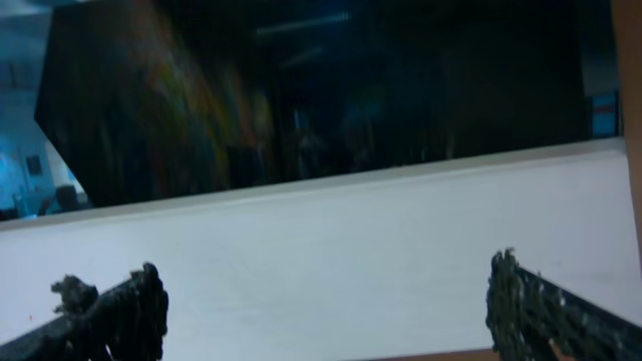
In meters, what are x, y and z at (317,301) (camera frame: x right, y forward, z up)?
(-0.001, 0.661, -0.250)

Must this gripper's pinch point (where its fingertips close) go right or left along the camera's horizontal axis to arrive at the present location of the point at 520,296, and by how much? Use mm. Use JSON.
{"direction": "right", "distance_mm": 47}

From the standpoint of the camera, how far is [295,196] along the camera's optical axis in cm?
64.4

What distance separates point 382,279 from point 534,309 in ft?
1.99

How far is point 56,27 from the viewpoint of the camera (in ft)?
2.22

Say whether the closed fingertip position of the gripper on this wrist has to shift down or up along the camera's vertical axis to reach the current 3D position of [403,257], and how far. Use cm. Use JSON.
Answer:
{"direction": "down", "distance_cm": 12.0}

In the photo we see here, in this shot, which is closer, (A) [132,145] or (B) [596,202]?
(B) [596,202]

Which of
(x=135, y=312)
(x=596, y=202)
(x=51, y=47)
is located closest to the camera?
(x=135, y=312)

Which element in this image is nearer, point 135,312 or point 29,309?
point 135,312

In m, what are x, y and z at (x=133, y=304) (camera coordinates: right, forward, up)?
(-0.047, 0.083, -0.032)

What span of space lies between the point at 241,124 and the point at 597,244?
28.62 inches

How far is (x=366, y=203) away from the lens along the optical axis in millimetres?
635

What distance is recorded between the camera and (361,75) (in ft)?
2.10

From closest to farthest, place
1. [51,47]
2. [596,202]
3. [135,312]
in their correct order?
[135,312], [596,202], [51,47]

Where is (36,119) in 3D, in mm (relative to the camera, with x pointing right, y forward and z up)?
(-612, 701, 128)

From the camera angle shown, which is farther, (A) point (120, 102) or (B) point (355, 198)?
(A) point (120, 102)

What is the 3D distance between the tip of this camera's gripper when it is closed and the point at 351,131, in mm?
576

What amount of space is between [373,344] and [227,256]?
0.35m

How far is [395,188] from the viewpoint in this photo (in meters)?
0.63

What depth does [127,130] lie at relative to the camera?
68.8 centimetres

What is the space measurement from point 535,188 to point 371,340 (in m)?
0.44

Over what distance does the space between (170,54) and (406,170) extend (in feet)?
1.76

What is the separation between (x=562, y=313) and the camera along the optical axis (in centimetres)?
6.4

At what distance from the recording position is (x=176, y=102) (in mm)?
675

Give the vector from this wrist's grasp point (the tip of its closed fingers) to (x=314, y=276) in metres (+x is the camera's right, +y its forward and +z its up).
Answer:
(-0.007, 0.562, -0.162)

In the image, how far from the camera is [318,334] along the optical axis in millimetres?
668

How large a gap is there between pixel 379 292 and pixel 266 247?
0.24m
